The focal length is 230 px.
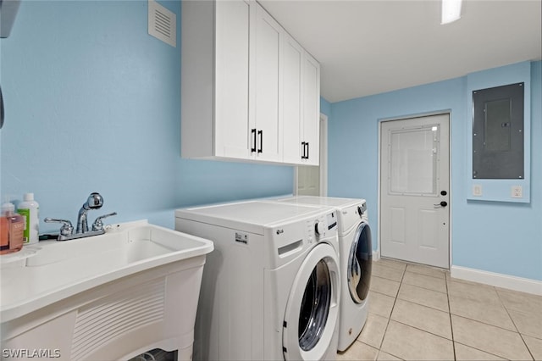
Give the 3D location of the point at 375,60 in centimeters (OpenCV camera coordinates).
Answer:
(109, -125, 244)

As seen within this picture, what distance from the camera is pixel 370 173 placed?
11.4 feet

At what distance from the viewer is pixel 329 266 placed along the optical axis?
1424 mm

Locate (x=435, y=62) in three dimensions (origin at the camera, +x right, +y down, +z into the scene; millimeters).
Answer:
(1743, -1250, 2473)

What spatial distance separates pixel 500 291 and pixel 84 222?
372 cm

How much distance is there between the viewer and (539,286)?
2.40m

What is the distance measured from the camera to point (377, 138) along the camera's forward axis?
343 centimetres

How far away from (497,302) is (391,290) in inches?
36.1

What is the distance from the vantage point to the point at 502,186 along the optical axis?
2.55 m

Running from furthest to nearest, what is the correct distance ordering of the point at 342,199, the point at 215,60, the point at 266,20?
the point at 342,199 → the point at 266,20 → the point at 215,60

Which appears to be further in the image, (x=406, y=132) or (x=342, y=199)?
(x=406, y=132)

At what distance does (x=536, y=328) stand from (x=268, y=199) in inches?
94.4

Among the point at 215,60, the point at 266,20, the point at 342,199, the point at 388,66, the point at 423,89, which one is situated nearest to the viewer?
the point at 215,60

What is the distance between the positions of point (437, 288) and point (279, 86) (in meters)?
2.70

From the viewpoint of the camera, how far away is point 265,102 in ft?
5.56

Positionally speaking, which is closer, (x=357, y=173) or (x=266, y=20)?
(x=266, y=20)

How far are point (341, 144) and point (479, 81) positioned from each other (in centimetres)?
174

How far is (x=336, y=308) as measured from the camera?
4.73ft

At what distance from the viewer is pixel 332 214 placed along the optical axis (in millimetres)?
1472

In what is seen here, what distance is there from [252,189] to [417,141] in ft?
8.19

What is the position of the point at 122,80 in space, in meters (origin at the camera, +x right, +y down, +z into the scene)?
(-0.80, -0.54, 1.27)

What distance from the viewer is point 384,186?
3.45 m
